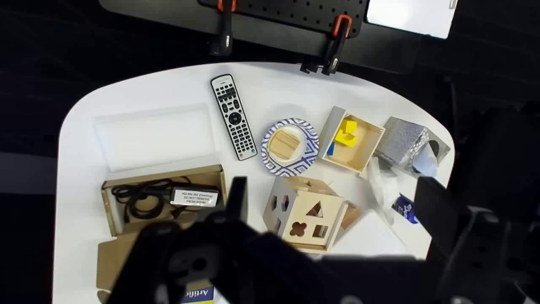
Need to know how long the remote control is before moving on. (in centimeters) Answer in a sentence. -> I'd put the remote control at 20.6 cm.
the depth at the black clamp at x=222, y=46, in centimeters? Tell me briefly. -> Roughly 50.3 cm from the viewpoint.
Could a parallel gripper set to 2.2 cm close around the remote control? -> no
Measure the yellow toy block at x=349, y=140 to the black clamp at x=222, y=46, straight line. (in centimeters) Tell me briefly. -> Around 44.3 cm.
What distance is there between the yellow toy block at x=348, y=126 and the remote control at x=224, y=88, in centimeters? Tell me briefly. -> Looks like 32.9 cm.
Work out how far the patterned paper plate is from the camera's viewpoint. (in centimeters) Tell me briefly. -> Estimated at 80.3 cm.
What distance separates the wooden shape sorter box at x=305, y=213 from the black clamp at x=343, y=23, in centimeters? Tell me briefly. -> Straight line: 40.6 cm.
